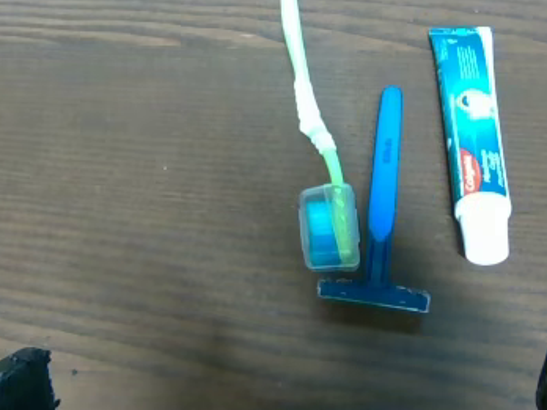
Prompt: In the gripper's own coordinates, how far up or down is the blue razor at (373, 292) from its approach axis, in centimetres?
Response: down 4.8 centimetres

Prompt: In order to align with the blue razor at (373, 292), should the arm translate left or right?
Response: right

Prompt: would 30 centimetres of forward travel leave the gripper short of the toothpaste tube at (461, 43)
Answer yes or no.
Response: no

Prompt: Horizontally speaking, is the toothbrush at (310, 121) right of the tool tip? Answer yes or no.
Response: yes

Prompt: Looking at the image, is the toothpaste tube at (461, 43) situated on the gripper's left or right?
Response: right

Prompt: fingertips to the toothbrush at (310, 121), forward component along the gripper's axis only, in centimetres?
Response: 17.0 centimetres

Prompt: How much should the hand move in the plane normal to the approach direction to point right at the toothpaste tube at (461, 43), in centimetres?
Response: right 8.9 centimetres, then up 2.7 centimetres

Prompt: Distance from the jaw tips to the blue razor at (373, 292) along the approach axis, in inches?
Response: 3.4 inches

